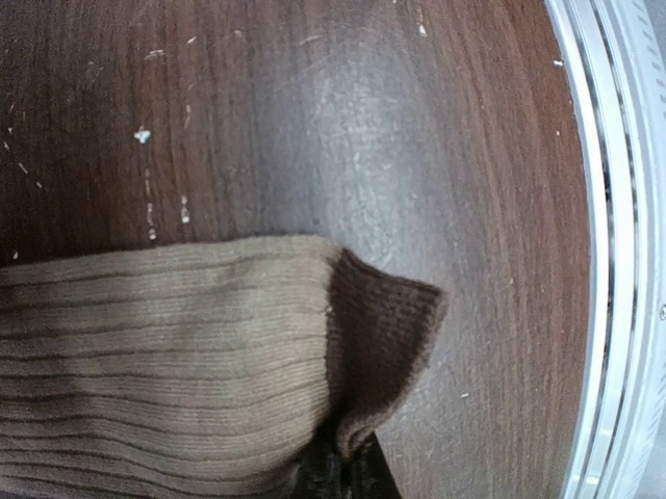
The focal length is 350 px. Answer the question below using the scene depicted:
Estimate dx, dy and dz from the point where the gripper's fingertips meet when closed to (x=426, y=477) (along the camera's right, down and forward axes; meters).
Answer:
(0.030, 0.028, 0.017)

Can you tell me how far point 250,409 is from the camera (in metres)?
0.08

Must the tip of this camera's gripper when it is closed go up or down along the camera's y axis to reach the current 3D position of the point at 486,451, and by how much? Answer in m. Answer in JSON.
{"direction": "down", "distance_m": 0.024}

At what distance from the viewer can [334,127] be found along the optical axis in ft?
0.29

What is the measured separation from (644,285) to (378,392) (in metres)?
0.17

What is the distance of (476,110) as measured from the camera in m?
0.10

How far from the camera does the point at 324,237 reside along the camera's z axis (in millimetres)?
90

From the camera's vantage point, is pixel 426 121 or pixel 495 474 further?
pixel 495 474

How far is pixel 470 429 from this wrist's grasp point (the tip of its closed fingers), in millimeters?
52

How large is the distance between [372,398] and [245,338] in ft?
0.11

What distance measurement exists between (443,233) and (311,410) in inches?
2.44

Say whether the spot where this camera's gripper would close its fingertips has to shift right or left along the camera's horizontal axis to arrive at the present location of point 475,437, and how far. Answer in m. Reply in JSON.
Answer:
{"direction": "right", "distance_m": 0.049}

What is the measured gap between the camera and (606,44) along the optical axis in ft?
0.40

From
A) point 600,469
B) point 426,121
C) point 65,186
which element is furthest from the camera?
point 600,469

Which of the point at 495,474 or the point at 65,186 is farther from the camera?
the point at 495,474

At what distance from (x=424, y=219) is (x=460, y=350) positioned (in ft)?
0.15

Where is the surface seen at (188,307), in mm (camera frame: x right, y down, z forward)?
(-35, 11, 75)

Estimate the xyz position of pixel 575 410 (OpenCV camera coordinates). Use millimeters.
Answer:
(116, 74, 136)

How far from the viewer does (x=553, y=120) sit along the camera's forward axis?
0.368 ft

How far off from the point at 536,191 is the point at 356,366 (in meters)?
0.09

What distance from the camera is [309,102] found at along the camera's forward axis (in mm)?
85

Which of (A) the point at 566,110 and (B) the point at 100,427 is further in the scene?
(A) the point at 566,110

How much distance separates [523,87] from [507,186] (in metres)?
0.04

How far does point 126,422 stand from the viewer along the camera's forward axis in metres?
0.07

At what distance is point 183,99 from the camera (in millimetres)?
75

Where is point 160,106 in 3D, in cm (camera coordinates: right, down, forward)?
(-4.5, -3.8, 7.3)

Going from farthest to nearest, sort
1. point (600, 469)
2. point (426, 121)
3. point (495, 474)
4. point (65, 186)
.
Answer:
point (600, 469)
point (495, 474)
point (426, 121)
point (65, 186)
